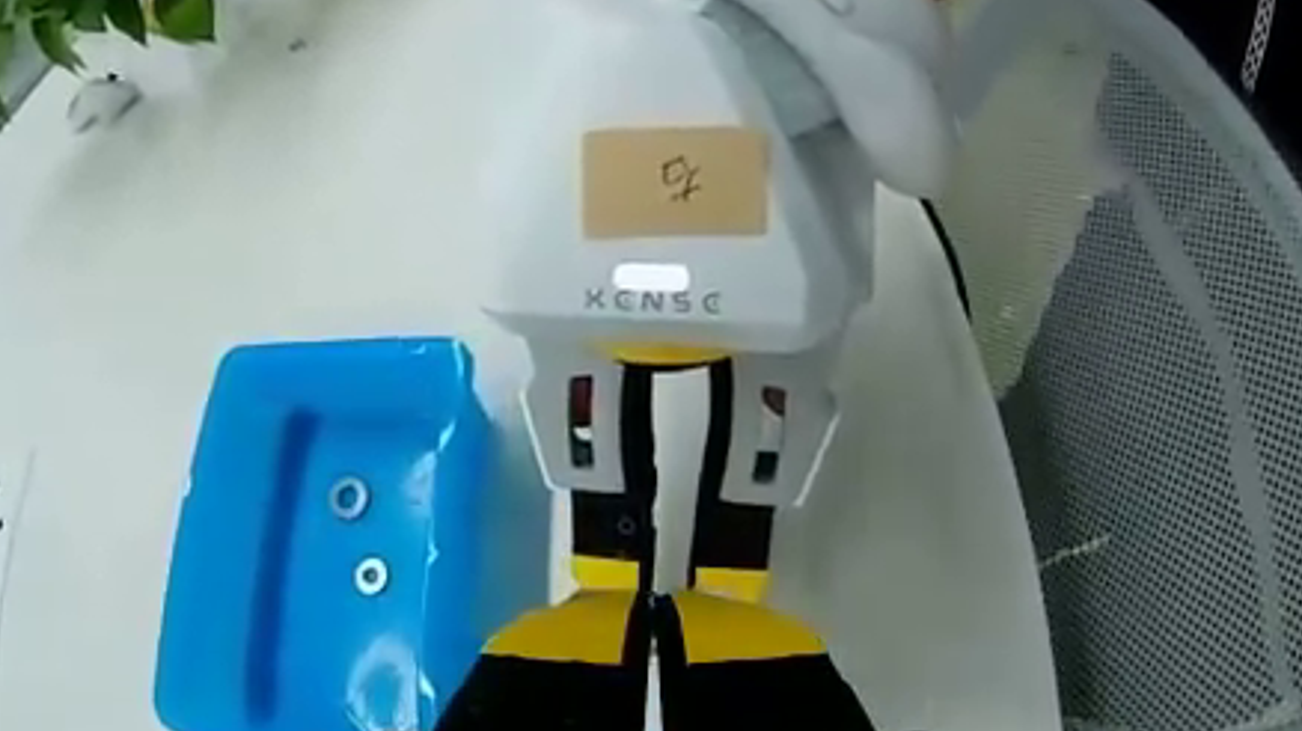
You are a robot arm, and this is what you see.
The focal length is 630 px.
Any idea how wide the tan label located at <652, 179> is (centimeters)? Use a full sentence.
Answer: Measured across, the tan label located at <652, 179> comes to 1.5 cm.
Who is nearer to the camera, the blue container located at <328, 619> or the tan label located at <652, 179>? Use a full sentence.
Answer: Comparing how far the blue container located at <328, 619> and the tan label located at <652, 179> are from the camera, the nearer is the tan label.
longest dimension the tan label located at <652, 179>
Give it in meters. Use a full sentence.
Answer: The maximum extent of the tan label located at <652, 179> is roughly 0.025 m.
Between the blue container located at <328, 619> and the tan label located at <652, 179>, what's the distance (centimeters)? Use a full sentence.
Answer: Between the blue container located at <328, 619> and the tan label located at <652, 179>, the distance is 23.5 cm.
